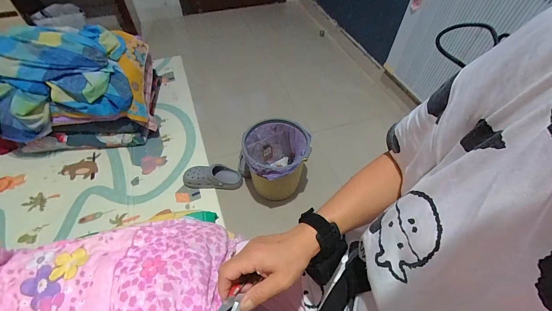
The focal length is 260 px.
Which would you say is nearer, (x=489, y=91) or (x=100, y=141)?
(x=489, y=91)

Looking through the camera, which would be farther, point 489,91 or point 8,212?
point 8,212

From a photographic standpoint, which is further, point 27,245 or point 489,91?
point 27,245

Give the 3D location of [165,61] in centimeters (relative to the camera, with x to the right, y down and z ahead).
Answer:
(-74.2, -63.2, 175.9)

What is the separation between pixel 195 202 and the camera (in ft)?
3.74

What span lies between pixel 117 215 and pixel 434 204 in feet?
3.86

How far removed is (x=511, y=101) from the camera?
0.21 meters

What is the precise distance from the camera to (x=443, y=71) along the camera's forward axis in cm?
128.8

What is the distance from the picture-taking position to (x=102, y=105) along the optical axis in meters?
1.11

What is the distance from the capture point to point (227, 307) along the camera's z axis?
31.2cm

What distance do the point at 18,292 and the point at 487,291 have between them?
2.107ft

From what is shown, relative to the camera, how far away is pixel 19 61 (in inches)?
39.92

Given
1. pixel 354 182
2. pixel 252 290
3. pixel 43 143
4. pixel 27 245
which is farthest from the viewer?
pixel 43 143

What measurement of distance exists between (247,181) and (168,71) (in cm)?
100.2

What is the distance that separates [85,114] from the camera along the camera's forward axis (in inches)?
44.23

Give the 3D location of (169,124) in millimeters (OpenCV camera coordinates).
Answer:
(-570, -165, 1394)

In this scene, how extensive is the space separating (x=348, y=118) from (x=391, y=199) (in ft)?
3.72

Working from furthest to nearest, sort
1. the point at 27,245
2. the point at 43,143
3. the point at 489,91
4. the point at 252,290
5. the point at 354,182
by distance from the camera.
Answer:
the point at 43,143
the point at 27,245
the point at 354,182
the point at 252,290
the point at 489,91

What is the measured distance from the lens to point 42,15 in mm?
1622

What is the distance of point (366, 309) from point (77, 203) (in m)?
1.24

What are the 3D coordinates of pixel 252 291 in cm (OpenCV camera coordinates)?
(-2.8, 16.1, 30.8)

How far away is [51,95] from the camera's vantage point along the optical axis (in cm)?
104.0

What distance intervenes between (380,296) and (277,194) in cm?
84.3
